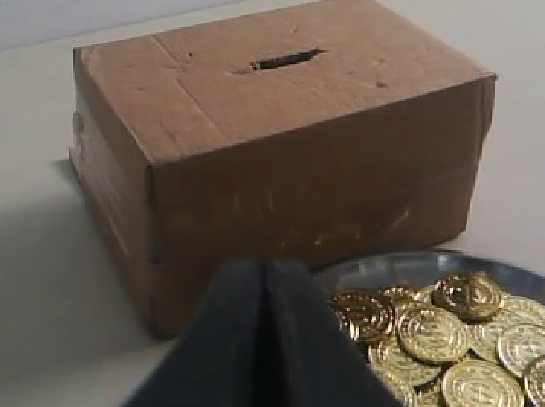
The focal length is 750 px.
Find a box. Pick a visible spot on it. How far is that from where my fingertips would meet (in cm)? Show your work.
Where the fingertips would meet: at (271, 315), depth: about 12.0 cm
Box: at (313, 133), depth: about 35.1 cm
Forward = object depth - fingertip depth = 35.1 - 12.0 = 23.1 cm
Right of the fingertips: about 2.3 cm
Down from the fingertips: about -2.4 cm
Distance = sqrt(forward^2 + right^2 + down^2) = sqrt(23.1^2 + 2.3^2 + (-2.4)^2) = 23.3 cm
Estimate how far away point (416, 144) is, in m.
0.386
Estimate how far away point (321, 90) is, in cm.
37.6
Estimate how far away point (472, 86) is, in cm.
38.6
